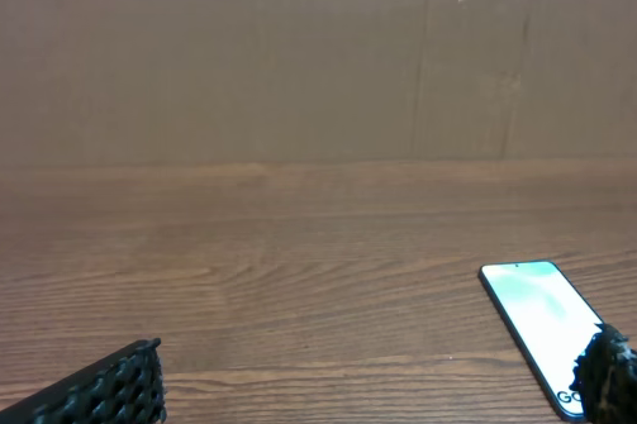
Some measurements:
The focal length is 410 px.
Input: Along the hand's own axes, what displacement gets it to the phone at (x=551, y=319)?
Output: Go 155 millimeters right, 146 millimeters down and 189 millimeters forward.
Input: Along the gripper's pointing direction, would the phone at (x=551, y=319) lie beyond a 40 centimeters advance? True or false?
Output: false
